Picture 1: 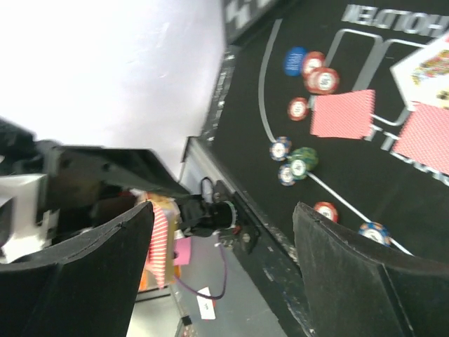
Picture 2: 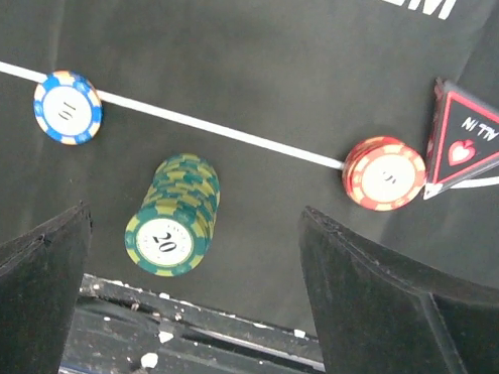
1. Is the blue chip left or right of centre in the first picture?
right
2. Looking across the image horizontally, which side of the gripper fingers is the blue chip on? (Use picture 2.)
left
